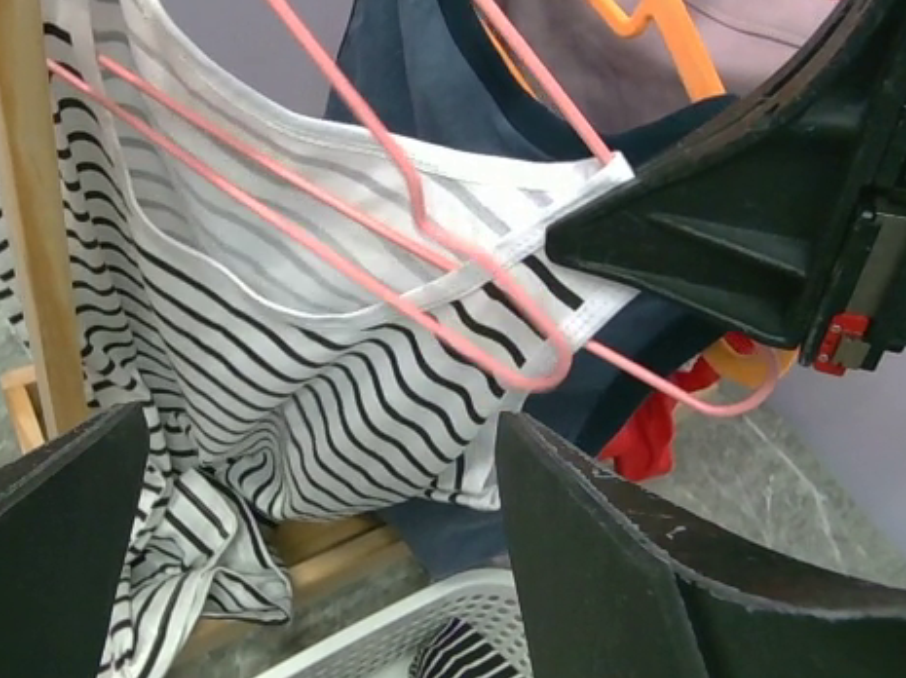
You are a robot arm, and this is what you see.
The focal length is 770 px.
Suppose someone pokes the striped cloth seen at column 295, row 400 so it slides left in the picture; does it go toward the centre or away from the centre of the frame?
=> Away from the centre.
To keep the part of the striped cloth seen at column 295, row 400 in the shot while discarding one half, right or left, which half goes?
=> Right.
